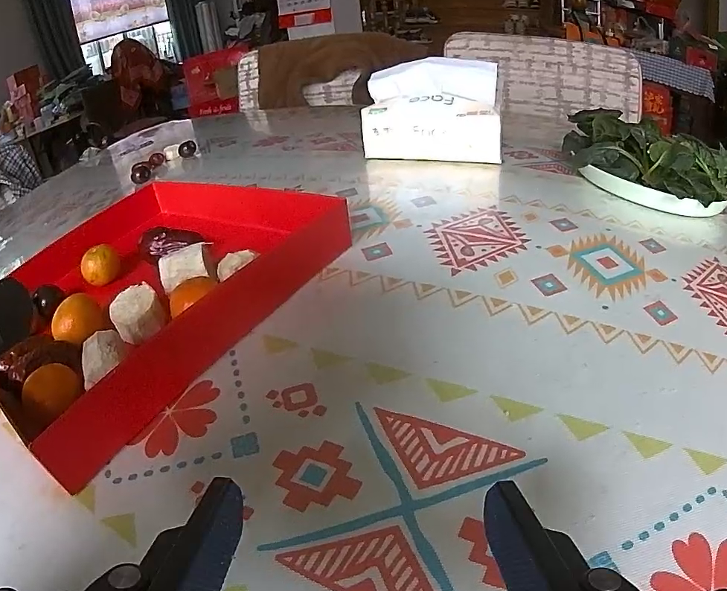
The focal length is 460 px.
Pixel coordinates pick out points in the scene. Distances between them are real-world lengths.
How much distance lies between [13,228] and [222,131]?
1.231 feet

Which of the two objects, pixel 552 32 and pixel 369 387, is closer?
pixel 369 387

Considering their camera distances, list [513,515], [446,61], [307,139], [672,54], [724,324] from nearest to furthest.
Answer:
[513,515] < [724,324] < [446,61] < [307,139] < [672,54]

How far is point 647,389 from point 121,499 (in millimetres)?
240

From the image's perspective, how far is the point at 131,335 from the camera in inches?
9.24

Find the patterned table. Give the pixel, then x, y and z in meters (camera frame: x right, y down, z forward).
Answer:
[629, 374], at (0.127, 0.033, 0.188)

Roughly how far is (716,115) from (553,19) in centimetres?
166.3

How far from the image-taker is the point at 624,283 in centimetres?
24.9

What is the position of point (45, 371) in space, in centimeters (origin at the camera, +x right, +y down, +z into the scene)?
(-16.2, 3.2, 18.9)

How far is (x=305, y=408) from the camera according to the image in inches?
7.63

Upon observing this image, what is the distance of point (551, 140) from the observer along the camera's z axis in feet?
1.66

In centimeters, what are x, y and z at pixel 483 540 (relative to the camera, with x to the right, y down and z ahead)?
(4.1, 8.1, 13.4)

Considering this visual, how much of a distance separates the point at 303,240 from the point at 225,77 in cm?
276.7

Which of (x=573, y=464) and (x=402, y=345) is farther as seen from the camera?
(x=402, y=345)

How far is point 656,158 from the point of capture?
0.33m

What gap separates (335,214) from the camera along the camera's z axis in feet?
0.94

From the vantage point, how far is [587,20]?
6.679 ft

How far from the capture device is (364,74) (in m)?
0.90
